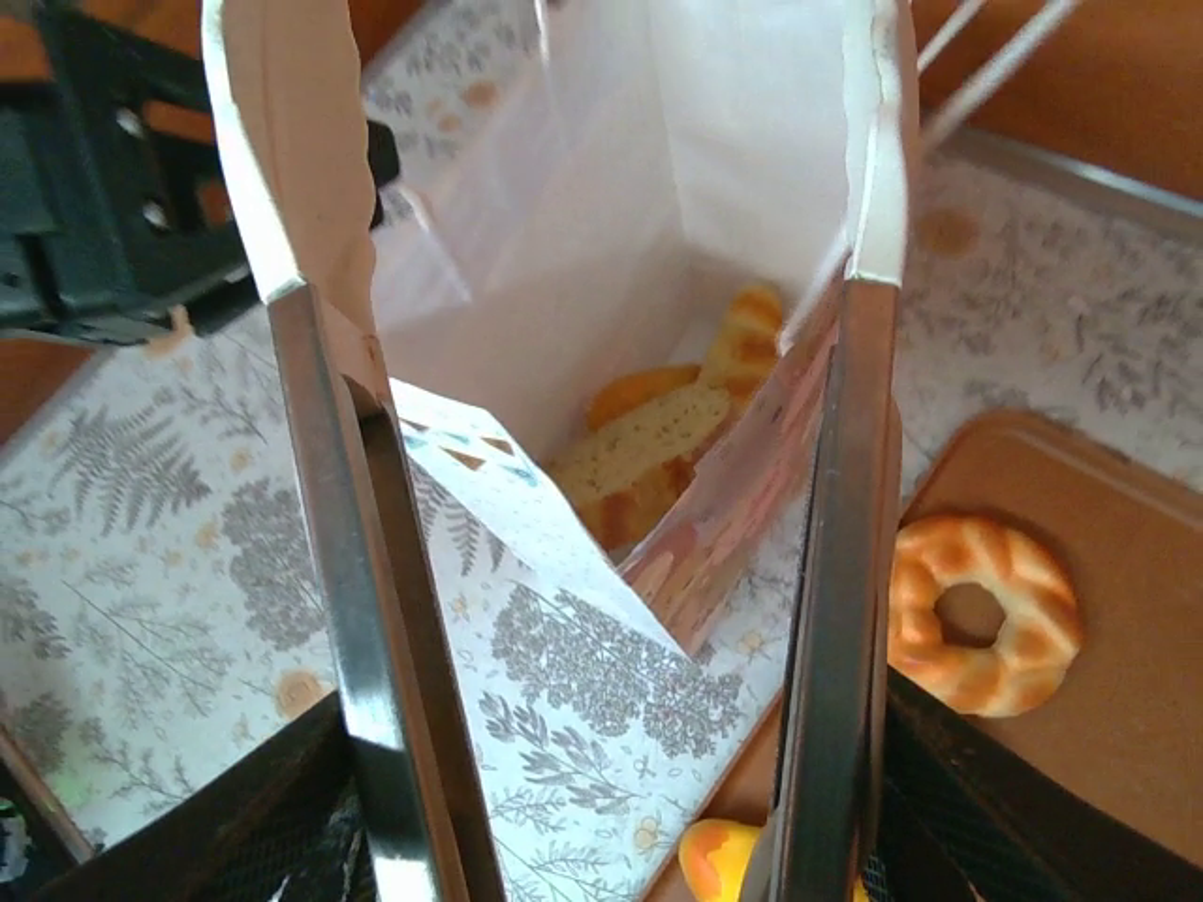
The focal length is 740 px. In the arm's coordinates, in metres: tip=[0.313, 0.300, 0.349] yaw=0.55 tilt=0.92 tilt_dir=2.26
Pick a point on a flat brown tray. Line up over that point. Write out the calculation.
Flat brown tray: pixel (1109, 564)
Going straight down, the gripper lands at: (730, 774)
Offset right in the image: about 0.210 m
Offset up in the image: about 0.099 m
Image right, in the arm's axes = (cos(yaw), sin(yaw)) = (cos(0.55), sin(0.55)) = (0.853, 0.523)
Image up, in the arm's axes = (-sin(yaw), cos(yaw)) = (-0.523, 0.853)
Move = offset right * image right + offset up * image up = 0.210 * (0.853, 0.523) + 0.099 * (-0.523, 0.853) = (0.127, 0.194) m
Target = tip + move = (0.313, 0.300) + (0.127, 0.194) = (0.440, 0.494) m
Distance to move = sqrt(0.127^2 + 0.194^2) = 0.232 m
Lined up before moving (within 0.02 m)? 0.232 >= 0.02, so no
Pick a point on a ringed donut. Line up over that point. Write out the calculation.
Ringed donut: pixel (984, 615)
Going straight down, the gripper lands at: (730, 774)
Offset right in the image: about 0.142 m
Offset up in the image: about 0.076 m
Image right, in the arm's axes = (cos(yaw), sin(yaw)) = (cos(0.55), sin(0.55)) = (0.853, 0.523)
Image up, in the arm's axes = (-sin(yaw), cos(yaw)) = (-0.523, 0.853)
Move = offset right * image right + offset up * image up = 0.142 * (0.853, 0.523) + 0.076 * (-0.523, 0.853) = (0.081, 0.139) m
Target = tip + move = (0.313, 0.300) + (0.081, 0.139) = (0.394, 0.439) m
Distance to move = sqrt(0.081^2 + 0.139^2) = 0.161 m
Lined up before moving (within 0.02 m)? 0.161 >= 0.02, so no
